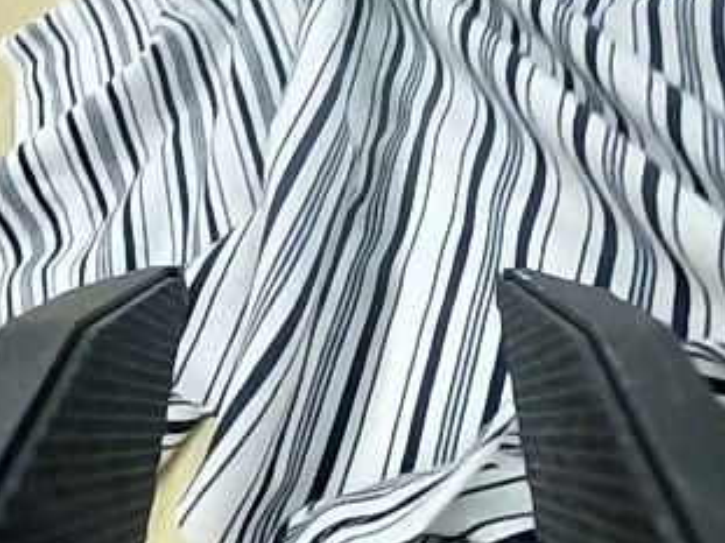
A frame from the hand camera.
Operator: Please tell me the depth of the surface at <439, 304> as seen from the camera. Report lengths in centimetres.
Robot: ~18.0 cm
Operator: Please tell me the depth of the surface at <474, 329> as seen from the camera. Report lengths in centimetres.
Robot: ~17.4 cm
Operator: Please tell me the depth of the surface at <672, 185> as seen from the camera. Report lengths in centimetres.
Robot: ~16.6 cm
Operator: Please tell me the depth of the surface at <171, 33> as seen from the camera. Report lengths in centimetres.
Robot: ~26.3 cm
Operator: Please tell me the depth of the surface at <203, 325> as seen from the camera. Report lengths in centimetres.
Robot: ~20.1 cm
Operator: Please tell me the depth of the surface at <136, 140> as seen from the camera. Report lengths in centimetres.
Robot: ~25.5 cm
